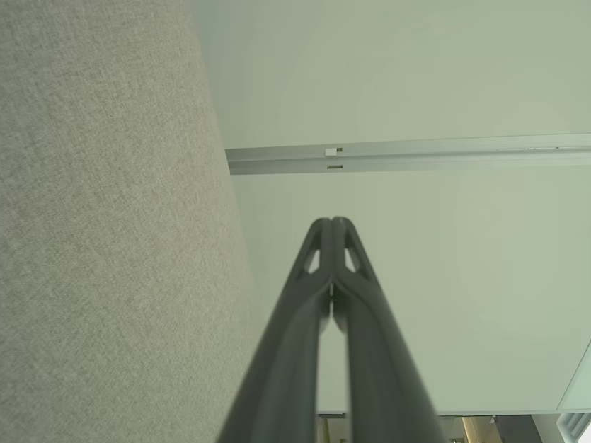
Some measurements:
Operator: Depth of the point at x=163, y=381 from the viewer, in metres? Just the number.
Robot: 0.264
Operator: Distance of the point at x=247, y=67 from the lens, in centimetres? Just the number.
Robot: 64.7
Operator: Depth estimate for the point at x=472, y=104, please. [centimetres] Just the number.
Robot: 60.4
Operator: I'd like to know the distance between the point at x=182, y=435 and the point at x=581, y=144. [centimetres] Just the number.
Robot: 79.0
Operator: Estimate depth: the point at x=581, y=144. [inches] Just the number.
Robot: 23.9
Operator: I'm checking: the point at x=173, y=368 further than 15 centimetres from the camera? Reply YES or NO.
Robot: YES
